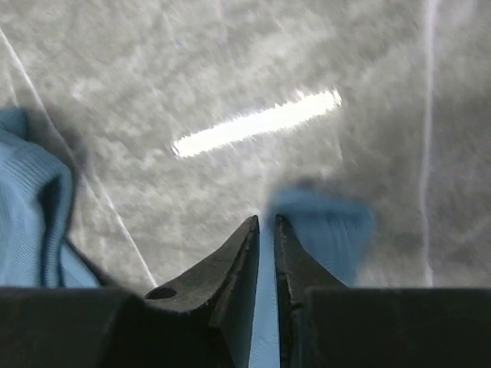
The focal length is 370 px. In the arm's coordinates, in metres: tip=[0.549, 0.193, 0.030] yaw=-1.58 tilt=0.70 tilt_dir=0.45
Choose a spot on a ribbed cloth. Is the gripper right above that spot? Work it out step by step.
Ribbed cloth: pixel (23, 184)
Where the gripper would land: (274, 217)
Error right in the image: about -0.119 m
Error up in the image: about 0.009 m
Image right, in the arm's axes = (cos(yaw), sin(yaw)) = (cos(-1.58), sin(-1.58)) = (-0.009, -1.000)
Image up, in the arm's axes = (-sin(yaw), cos(yaw)) = (1.000, -0.009)
Move = error right * image right + error up * image up = -0.119 * (-0.009, -1.000) + 0.009 * (1.000, -0.009) = (0.010, 0.119) m
New position = tip + move = (0.549, 0.193) + (0.010, 0.119) = (0.559, 0.312) m
Length of the move = sqrt(0.010^2 + 0.119^2) = 0.119 m
Lined up (within 0.02 m)? 0.119 >= 0.02, so no
